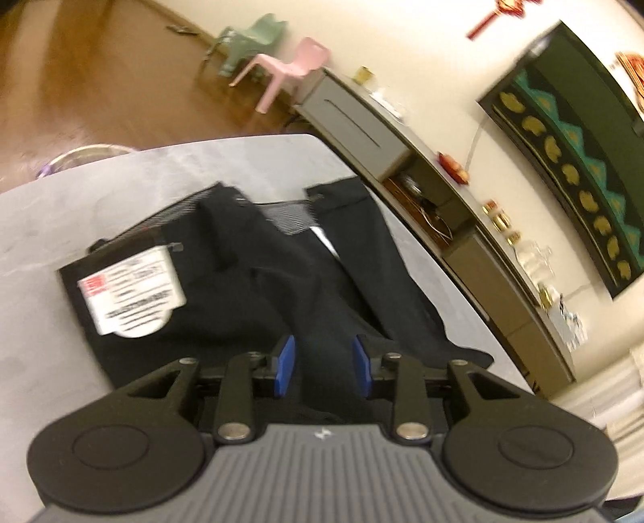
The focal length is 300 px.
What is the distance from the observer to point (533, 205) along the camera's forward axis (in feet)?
4.646

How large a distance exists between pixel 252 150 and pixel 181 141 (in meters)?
0.932

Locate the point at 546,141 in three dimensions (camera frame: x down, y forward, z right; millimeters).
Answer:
(-696, 1159, 1174)

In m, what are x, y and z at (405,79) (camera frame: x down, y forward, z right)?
(-1.166, 1.499, 0.492)

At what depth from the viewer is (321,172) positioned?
0.483 metres

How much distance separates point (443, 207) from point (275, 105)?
1280 mm

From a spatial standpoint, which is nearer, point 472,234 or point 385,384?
point 385,384

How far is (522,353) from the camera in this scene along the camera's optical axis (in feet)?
4.544

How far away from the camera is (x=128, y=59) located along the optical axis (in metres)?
1.184

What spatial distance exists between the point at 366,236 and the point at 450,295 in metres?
0.245

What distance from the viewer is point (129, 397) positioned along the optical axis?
0.206ft

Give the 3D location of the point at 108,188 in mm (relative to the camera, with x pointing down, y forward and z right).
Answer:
(-79, 220, -200)

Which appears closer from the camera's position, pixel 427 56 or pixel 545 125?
pixel 545 125

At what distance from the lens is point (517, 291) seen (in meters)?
1.300

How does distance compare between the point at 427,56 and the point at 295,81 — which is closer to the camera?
the point at 427,56

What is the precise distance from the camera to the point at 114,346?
0.157 m

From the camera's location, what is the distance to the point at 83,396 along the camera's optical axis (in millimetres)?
132

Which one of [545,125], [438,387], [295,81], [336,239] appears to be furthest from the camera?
[295,81]

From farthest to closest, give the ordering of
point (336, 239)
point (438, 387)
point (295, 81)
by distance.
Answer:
point (295, 81) > point (336, 239) > point (438, 387)

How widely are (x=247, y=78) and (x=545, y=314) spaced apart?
8.268 ft

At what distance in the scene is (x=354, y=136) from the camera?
4.769ft

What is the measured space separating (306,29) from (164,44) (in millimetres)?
1085

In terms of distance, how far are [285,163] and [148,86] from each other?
1387mm
